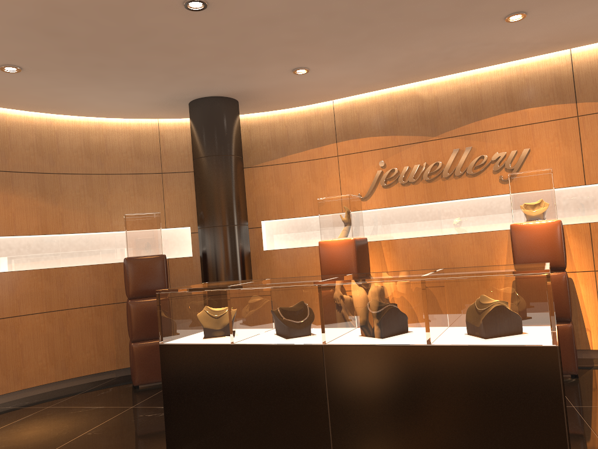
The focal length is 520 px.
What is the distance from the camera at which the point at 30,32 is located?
4.10 m

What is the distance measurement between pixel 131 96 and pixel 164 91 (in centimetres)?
40

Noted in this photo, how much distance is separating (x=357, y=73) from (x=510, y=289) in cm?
373

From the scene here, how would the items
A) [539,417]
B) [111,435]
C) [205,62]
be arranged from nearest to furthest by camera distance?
[539,417]
[111,435]
[205,62]

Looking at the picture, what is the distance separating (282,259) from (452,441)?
444cm

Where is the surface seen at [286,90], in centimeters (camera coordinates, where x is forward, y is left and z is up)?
(613, 15, 159)

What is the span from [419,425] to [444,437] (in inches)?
5.6

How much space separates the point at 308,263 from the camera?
691 centimetres

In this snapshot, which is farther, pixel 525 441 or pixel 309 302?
pixel 309 302

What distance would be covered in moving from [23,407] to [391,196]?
4.78 meters

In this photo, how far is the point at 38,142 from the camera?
625cm

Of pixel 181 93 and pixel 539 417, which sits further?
pixel 181 93

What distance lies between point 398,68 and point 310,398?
3.91m

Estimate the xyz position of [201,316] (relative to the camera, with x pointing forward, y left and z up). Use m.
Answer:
(3.46, 0.65, -0.61)

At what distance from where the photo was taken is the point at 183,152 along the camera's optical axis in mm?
7058

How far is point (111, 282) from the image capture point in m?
6.61

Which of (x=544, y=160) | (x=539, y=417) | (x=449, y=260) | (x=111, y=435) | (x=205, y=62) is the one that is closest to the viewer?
(x=539, y=417)

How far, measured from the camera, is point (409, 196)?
6.37 metres

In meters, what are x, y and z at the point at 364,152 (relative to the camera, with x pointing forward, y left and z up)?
(6.62, -0.84, 0.91)

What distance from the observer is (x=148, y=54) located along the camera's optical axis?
186 inches

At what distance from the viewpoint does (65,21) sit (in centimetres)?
397

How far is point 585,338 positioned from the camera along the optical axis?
553cm

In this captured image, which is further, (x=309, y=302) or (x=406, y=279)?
(x=309, y=302)
